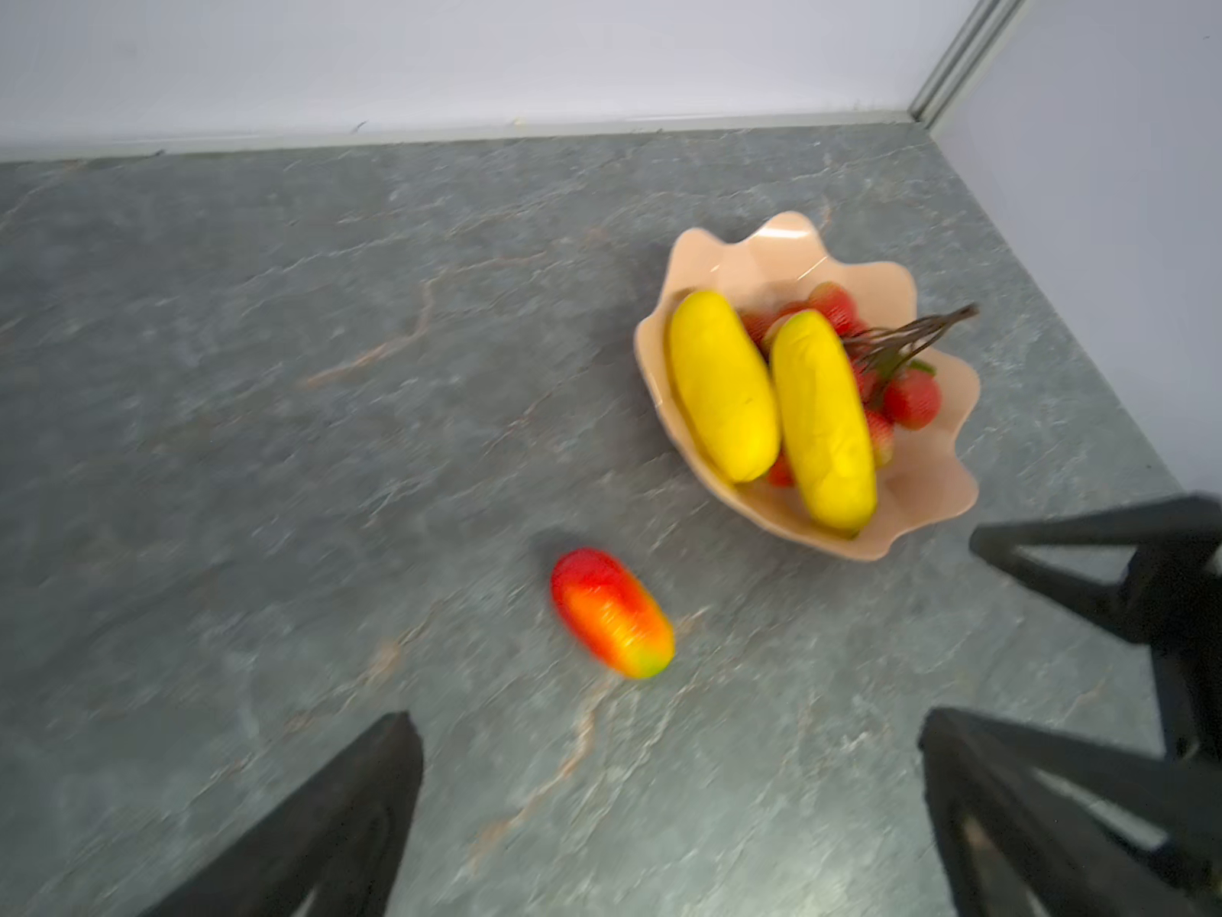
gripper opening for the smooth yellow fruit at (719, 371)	0.06 metres
